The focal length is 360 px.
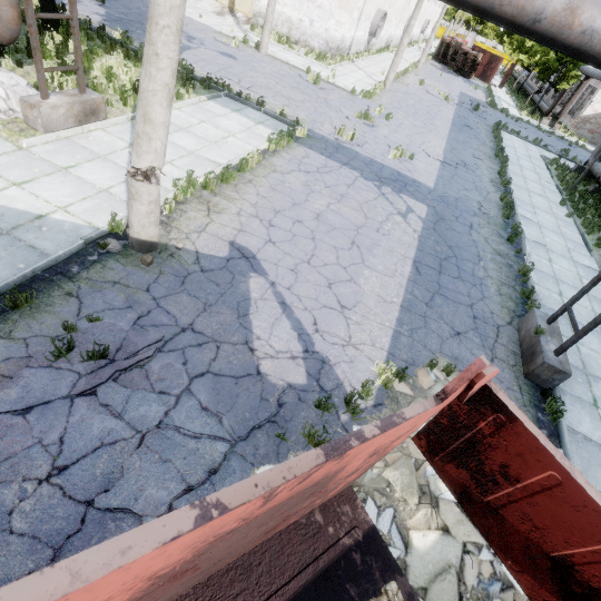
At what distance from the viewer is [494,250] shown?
10.8 m

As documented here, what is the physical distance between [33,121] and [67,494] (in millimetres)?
8183

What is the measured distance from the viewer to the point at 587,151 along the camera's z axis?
30181mm

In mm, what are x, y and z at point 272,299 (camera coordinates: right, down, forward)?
(-509, -26, 6629)

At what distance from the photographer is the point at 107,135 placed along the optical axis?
896 cm

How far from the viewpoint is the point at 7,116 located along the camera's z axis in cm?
827

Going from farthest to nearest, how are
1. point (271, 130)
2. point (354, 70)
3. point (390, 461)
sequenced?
1. point (354, 70)
2. point (271, 130)
3. point (390, 461)

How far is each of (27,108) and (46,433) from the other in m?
7.54

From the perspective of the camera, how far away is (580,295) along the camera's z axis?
6974mm

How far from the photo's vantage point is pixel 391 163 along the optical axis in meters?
13.5

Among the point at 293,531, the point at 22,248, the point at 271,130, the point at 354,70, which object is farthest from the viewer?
the point at 354,70

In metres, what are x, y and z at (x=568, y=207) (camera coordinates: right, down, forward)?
(12.68, -4.42, 16.10)

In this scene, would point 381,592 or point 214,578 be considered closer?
point 214,578

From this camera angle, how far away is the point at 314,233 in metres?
8.57

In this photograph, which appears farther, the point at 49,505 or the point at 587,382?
the point at 587,382

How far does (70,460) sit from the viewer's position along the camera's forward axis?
410 centimetres

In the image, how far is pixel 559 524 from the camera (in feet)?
8.21

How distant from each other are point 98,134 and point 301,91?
36.1ft

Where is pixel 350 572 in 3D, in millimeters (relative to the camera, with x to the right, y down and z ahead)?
(371, 1989, 2687)

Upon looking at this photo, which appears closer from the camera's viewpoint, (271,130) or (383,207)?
(383,207)

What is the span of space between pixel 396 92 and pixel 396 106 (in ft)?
12.4

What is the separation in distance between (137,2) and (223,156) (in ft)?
56.0

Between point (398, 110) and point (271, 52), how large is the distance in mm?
8087
